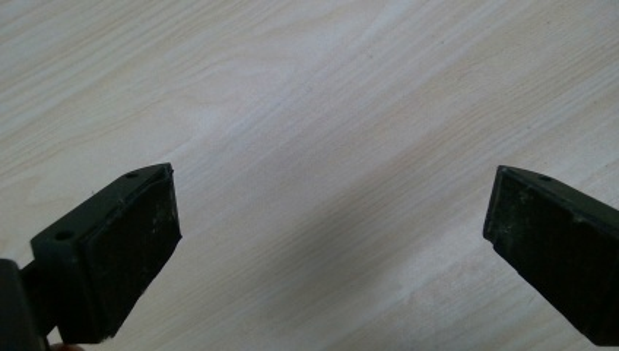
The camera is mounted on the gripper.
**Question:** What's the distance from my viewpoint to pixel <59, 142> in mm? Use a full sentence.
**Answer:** Pixel <59, 142> sits 175 mm from the camera.

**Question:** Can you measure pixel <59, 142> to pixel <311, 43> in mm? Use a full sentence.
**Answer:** In the real scene, pixel <59, 142> and pixel <311, 43> are separated by 150 mm, point to point.

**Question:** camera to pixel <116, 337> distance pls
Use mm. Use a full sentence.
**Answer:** The range from the camera to pixel <116, 337> is 158 mm.

